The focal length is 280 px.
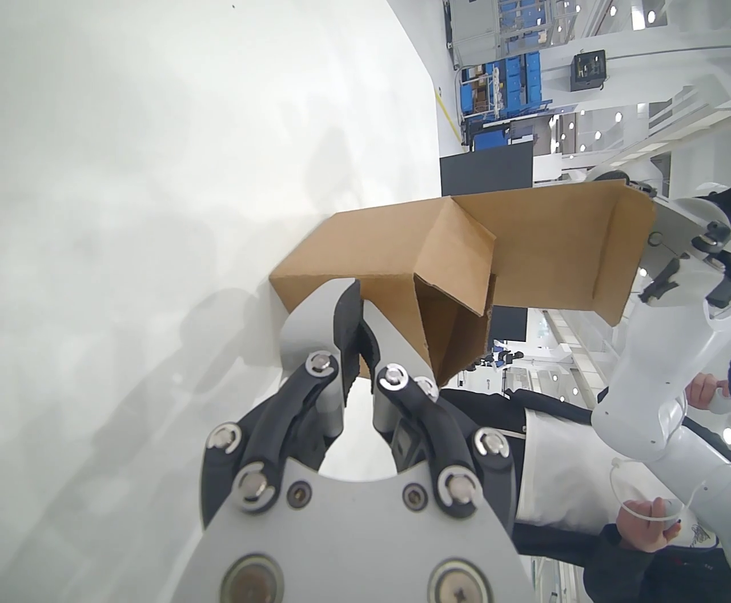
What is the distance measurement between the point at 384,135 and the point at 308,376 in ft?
0.973

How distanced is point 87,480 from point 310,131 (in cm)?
20.9

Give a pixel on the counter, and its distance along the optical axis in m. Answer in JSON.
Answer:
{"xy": [171, 199], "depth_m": 0.105}

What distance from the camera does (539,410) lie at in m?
0.716

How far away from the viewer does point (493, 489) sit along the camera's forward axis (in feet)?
0.203

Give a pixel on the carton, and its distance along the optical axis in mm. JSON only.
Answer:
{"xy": [388, 239], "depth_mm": 152}

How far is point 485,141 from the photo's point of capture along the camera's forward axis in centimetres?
562.3

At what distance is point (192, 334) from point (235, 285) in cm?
3.1

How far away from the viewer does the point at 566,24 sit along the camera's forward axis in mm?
4189

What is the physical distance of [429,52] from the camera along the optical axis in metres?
3.315

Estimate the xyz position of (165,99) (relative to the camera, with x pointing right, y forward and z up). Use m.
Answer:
(-0.075, 0.100, 0.081)

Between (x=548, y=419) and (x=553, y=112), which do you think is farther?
(x=553, y=112)

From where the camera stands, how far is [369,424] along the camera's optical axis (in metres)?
0.267

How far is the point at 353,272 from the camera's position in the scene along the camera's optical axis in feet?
0.442

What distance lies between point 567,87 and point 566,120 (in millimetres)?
667

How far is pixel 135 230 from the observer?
9.4cm

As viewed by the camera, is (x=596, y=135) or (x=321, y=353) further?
(x=596, y=135)

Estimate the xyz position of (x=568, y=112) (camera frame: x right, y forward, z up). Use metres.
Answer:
(4.250, 5.101, 3.872)

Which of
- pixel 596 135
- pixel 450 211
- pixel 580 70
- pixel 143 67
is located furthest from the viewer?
pixel 596 135
